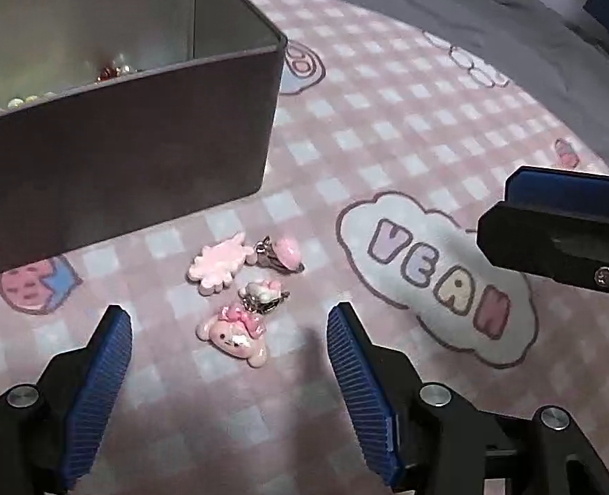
- Distance, the grey metal tin @ 88,165 to the round pink checked table @ 367,137?
- 13.4 cm.
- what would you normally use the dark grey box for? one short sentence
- it's normally used for storing small things.
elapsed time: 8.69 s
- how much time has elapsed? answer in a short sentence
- 8.69 s have elapsed.
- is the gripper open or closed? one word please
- open
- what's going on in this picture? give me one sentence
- a few small pink charms sit on a pink checked cloth between black and blue gripper fingers, next to a dark grey box with some beads in it.
